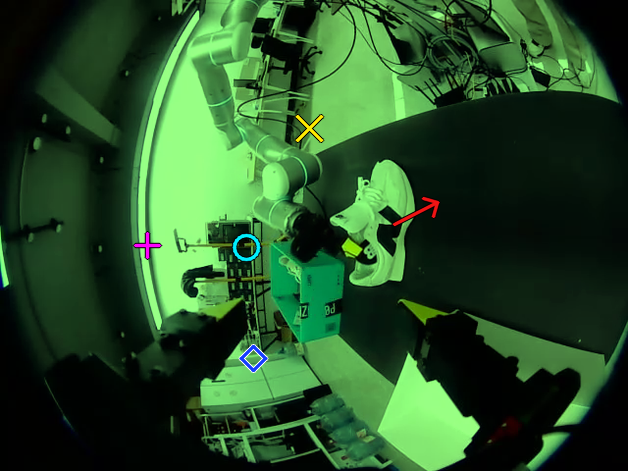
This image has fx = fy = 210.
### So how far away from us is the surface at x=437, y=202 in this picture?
About 0.36 m

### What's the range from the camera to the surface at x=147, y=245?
About 2.50 m

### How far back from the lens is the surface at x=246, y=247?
About 2.95 m

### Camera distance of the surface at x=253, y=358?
About 2.90 m

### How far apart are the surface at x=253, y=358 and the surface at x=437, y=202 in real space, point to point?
About 3.64 m

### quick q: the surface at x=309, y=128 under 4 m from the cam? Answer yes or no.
Yes

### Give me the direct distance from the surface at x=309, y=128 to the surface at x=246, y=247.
About 1.99 m

